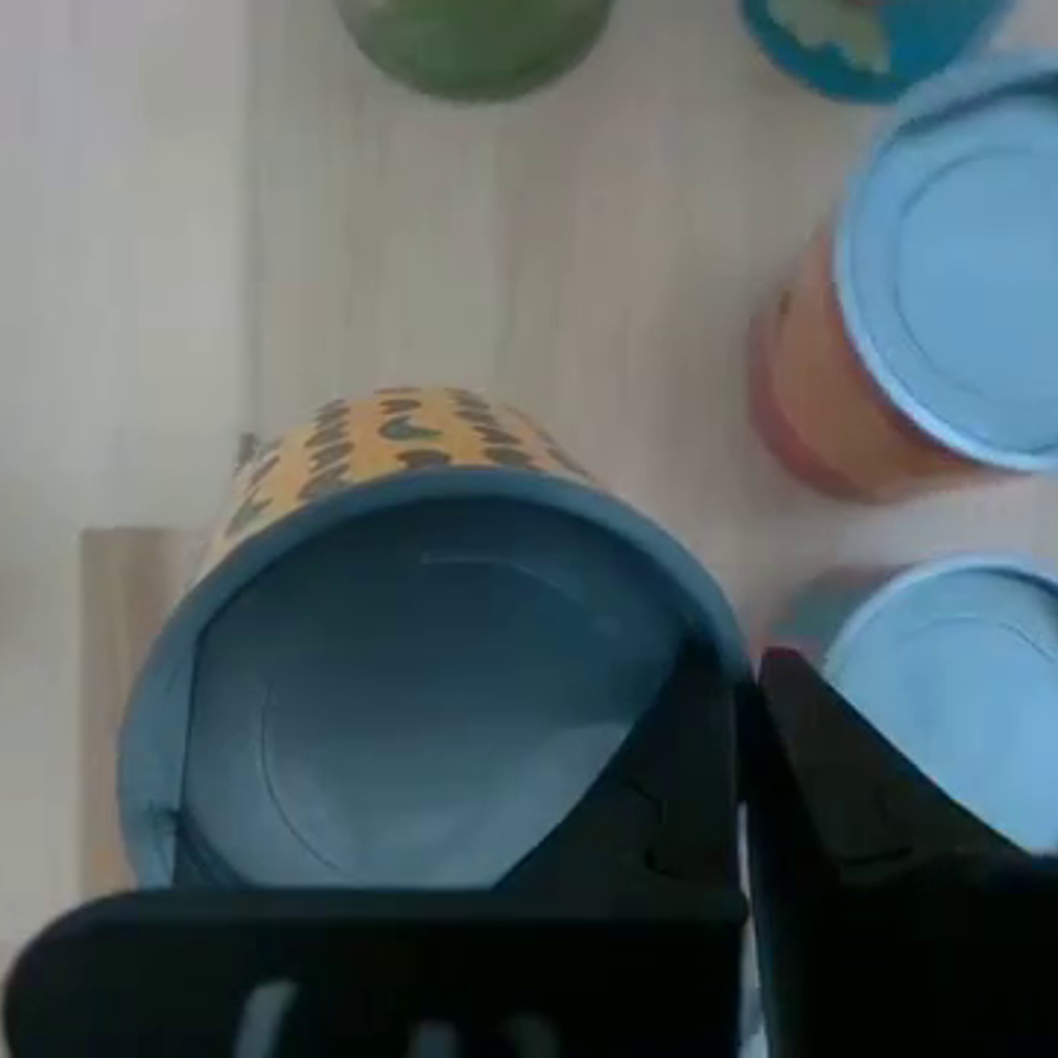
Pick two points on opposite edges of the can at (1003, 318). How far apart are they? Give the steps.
True size ≈ 6.2 cm
Opposite edges: (969, 66), (1025, 471)
Apparent size = sqrt((1025 - 969)^2 + (471 - 66)^2) = 409 px
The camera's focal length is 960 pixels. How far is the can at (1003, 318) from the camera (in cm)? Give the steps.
Distance = focal length * true size / apparent size = 960 * 6.2 / 409 = 14.6 cm
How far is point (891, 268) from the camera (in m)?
0.147
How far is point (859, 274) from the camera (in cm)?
14.5
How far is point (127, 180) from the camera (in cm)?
26.5
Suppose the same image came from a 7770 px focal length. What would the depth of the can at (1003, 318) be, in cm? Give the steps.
Distance = focal length * true size / apparent size = 7770 * 6.2 / 409 = 117.8 cm
